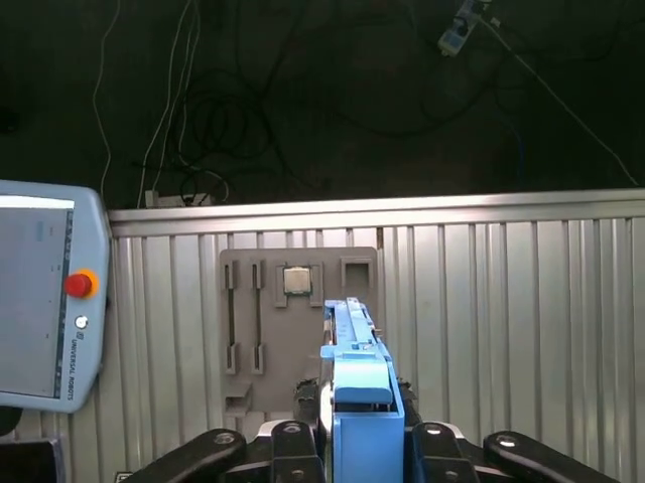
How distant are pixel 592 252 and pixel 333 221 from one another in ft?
1.10

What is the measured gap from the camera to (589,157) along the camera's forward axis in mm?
1311

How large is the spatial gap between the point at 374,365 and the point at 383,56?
138.5 centimetres

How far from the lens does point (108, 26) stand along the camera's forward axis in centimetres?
140.1

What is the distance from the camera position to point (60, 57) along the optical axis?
4.658ft

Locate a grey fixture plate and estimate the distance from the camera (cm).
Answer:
(297, 333), 52.4 cm

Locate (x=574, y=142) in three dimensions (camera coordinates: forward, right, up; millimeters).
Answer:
(1311, 839, 346)

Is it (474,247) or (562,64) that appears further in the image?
(562,64)

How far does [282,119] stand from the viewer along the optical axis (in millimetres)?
1355

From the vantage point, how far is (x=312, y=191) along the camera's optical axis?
135.8 cm

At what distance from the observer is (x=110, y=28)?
1401 mm

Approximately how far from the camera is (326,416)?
0.13 metres

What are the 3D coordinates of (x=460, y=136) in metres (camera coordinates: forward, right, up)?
(1.326, 0.460, 0.368)

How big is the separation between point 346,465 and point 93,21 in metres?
1.76

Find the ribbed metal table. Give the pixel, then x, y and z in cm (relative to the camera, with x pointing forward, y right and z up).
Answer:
[504, 303], at (51.7, 23.7, -7.4)

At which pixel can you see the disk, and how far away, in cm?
[358,386], 12.0 cm

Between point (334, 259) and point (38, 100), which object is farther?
point (38, 100)

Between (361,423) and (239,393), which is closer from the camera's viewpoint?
(361,423)

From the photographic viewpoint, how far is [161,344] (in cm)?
54.1

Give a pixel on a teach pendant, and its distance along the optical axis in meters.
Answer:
(40, 303), 0.512 meters

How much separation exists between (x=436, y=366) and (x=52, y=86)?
5.310 feet
